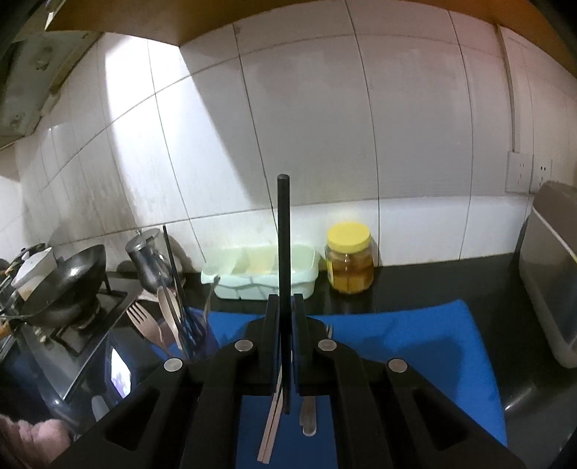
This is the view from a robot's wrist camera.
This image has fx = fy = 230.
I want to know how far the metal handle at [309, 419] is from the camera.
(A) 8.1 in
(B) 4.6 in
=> A
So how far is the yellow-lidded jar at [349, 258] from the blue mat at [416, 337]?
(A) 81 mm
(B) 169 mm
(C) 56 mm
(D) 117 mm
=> B
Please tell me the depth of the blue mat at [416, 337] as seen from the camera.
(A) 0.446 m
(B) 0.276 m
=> B
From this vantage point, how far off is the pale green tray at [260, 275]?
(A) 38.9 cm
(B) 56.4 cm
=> A
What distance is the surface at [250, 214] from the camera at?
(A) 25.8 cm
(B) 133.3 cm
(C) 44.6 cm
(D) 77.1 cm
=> C
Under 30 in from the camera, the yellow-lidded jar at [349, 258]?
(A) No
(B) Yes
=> B
